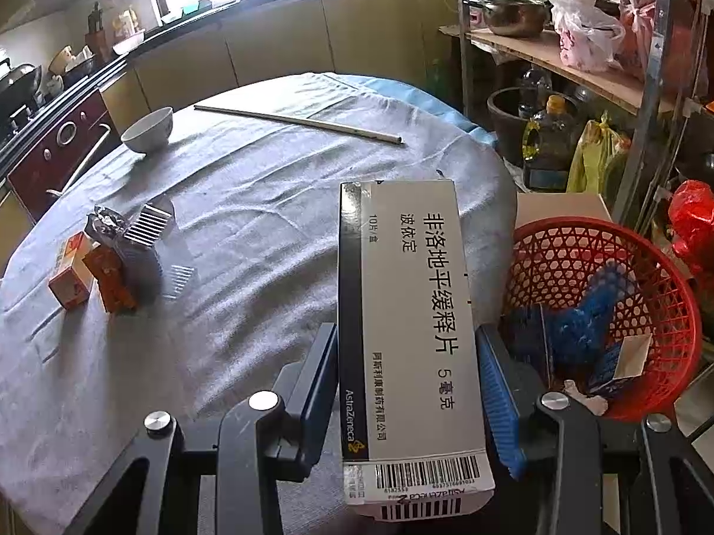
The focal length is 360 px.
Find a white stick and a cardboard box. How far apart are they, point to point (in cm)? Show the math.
White stick: pixel (203, 107), depth ≈ 67.0 cm
Cardboard box: pixel (410, 387), depth ≈ 10.3 cm
Difference across the image ≈ 55.4 cm
Depth difference = 67.0 - 10.3 = 56.7 cm
Straight-line distance = √(difference across the image² + depth difference²) = √(55.4² + 56.7²) = 79.3 cm
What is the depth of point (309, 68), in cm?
141.0
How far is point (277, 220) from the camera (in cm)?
35.6
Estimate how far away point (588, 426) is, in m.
0.067
